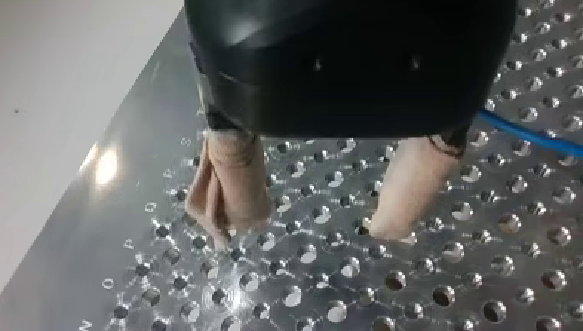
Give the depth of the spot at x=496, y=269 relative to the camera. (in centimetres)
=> Roughly 18.5 cm
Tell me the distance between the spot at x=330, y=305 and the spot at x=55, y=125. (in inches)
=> Roughly 7.3 in
